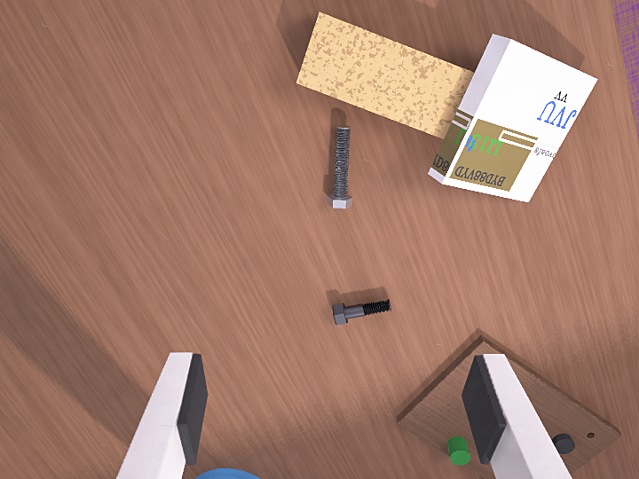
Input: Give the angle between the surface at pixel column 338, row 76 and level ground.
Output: approximately 0°
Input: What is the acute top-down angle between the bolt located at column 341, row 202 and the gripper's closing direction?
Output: approximately 90°
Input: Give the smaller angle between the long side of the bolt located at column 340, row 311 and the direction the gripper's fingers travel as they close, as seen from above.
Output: approximately 16°
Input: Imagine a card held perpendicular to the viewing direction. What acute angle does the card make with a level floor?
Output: approximately 23°
